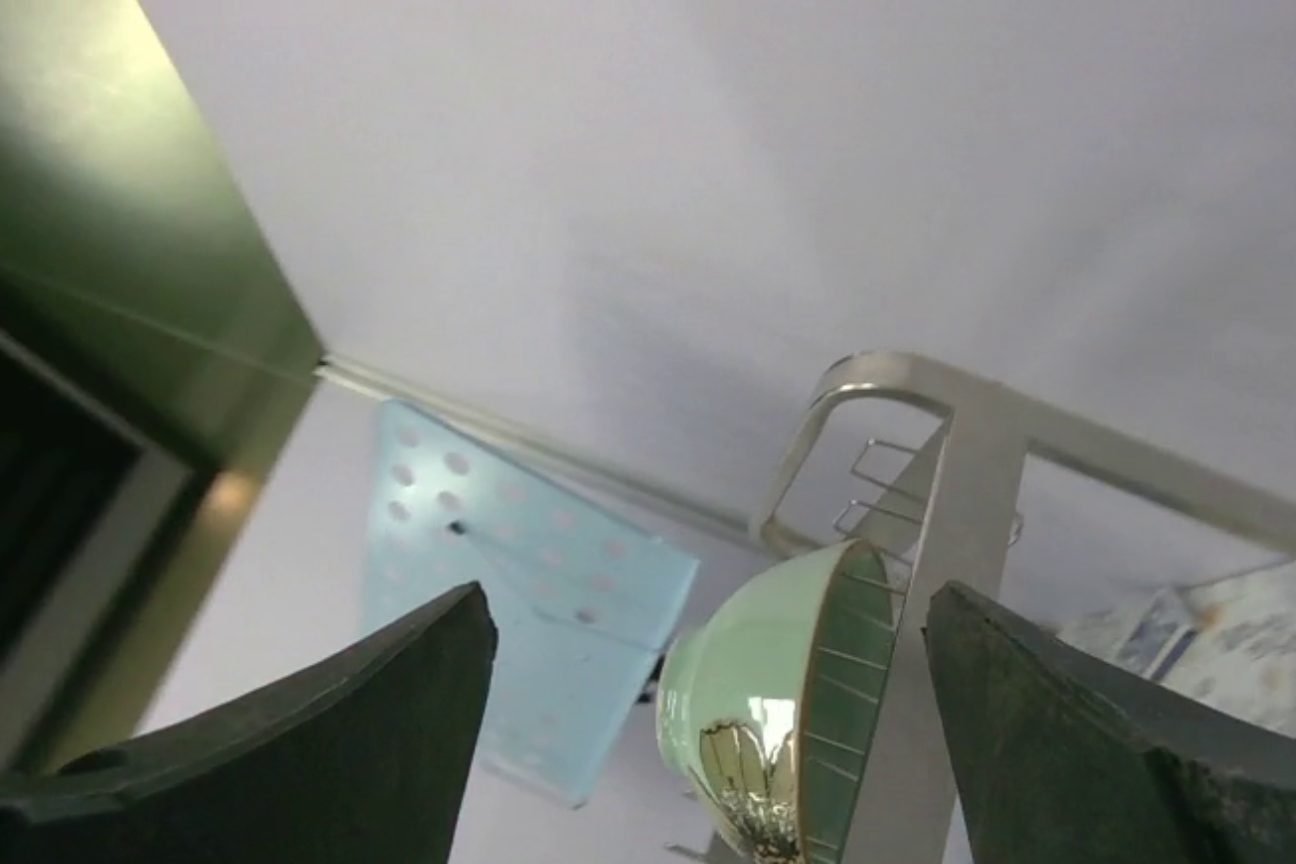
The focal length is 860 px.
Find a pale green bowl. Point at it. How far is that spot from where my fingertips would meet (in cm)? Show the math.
Where the fingertips would meet: at (709, 592), depth ~ 14.9 cm
Pale green bowl: at (772, 676), depth ~ 24.6 cm
Ahead = object depth - fingertip depth = 24.6 - 14.9 = 9.7 cm
Right of the fingertips ~ 1.7 cm
Down from the fingertips ~ 3.6 cm
Distance = sqrt(ahead**2 + right**2 + down**2) = sqrt(9.7**2 + 1.7**2 + 3.6**2) = 10.5 cm
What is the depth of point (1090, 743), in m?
0.083
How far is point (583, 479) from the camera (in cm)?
101.9
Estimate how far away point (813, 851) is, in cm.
24.4
